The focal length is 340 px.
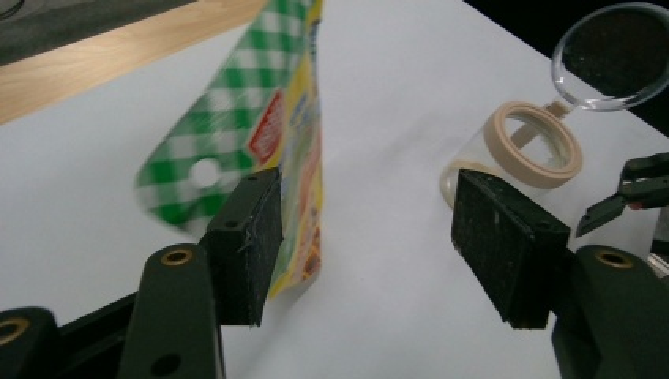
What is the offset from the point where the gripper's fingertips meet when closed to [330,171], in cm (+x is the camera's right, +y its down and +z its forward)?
(-1.4, -1.9, 21.3)

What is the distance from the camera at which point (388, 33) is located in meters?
0.461

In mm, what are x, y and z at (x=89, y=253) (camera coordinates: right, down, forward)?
(-174, 45, 240)

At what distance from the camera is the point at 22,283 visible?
0.223m

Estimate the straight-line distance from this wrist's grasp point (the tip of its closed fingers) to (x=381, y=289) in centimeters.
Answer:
18.5

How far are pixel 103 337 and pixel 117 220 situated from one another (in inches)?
8.95

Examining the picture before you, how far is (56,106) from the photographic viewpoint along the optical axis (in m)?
0.292

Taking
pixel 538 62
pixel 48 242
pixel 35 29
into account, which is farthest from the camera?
pixel 35 29

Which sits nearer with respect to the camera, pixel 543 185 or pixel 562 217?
pixel 543 185

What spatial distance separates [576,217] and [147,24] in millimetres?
528

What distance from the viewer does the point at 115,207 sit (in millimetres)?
261

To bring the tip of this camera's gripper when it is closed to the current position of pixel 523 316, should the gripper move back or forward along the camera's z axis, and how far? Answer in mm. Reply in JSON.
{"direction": "back", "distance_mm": 37}

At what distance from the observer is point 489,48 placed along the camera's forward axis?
1.644 ft

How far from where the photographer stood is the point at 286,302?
0.833 feet

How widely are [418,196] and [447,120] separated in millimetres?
120

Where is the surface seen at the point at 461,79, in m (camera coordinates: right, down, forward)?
(0.166, -0.144, 0.447)

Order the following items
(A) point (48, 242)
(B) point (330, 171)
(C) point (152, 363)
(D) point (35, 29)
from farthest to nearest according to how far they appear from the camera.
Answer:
(D) point (35, 29) → (B) point (330, 171) → (A) point (48, 242) → (C) point (152, 363)

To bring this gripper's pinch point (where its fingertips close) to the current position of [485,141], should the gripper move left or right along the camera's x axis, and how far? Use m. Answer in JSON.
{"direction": "right", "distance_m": 0.114}

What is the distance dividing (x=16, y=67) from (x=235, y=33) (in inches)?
8.30

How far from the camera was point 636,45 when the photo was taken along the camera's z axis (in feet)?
0.835

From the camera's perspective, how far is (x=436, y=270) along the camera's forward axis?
297 mm

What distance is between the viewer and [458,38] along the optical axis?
49.4 cm

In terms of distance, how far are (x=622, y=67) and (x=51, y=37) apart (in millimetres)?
1588

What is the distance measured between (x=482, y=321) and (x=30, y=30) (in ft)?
5.323

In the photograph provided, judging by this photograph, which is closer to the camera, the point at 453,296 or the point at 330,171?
the point at 453,296

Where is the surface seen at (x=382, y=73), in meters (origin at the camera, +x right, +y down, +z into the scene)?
(0.058, -0.141, 0.416)

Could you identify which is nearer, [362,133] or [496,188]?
[496,188]
